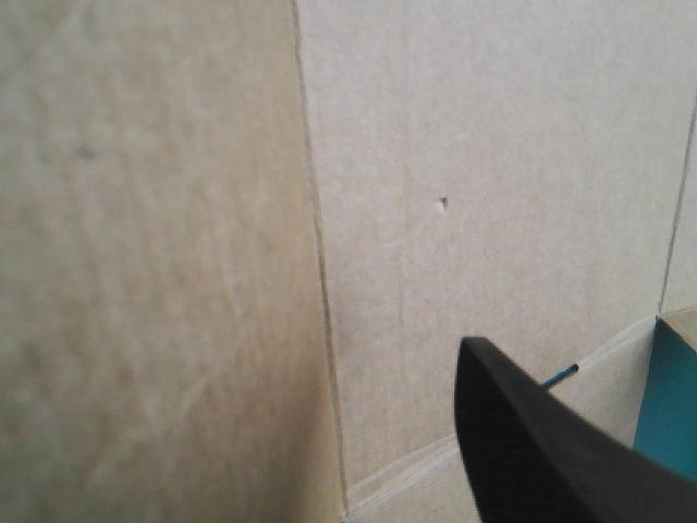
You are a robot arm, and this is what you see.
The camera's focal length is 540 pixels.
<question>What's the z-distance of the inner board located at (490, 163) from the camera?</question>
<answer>Roughly 17.1 centimeters.</answer>
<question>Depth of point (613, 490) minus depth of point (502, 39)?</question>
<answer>Estimated -9.5 centimeters.</answer>
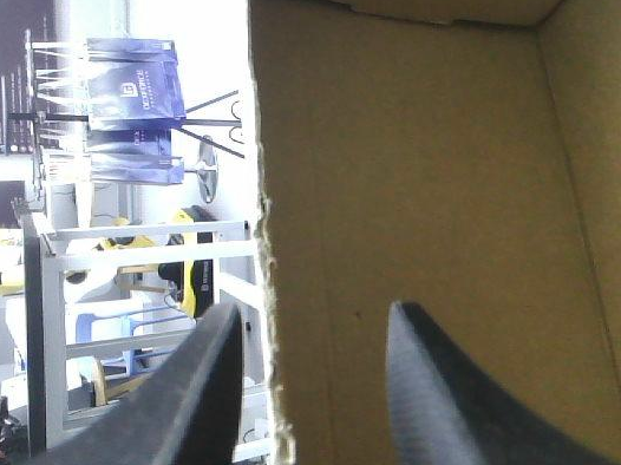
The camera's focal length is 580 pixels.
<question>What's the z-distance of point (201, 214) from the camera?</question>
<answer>Roughly 373.9 centimeters.</answer>
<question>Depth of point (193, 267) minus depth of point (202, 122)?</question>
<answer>Estimated 101.0 centimeters.</answer>
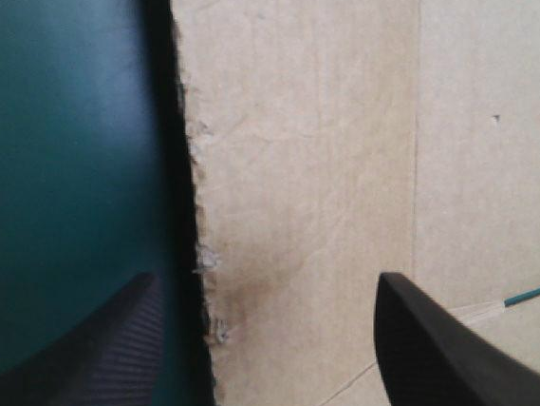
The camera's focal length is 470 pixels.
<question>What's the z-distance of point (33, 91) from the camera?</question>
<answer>Roughly 12.4 centimeters.</answer>
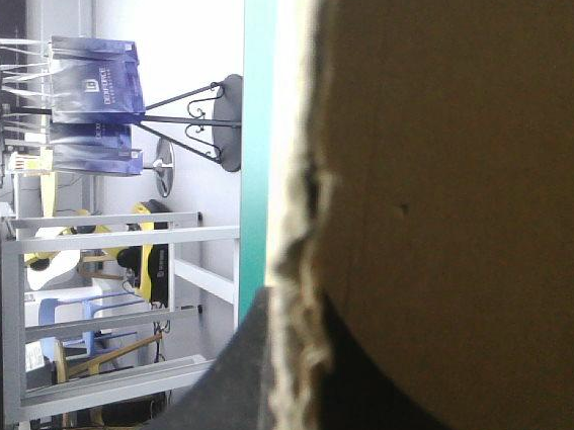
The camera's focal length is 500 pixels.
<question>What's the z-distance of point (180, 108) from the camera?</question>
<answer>Roughly 294.2 centimeters.</answer>
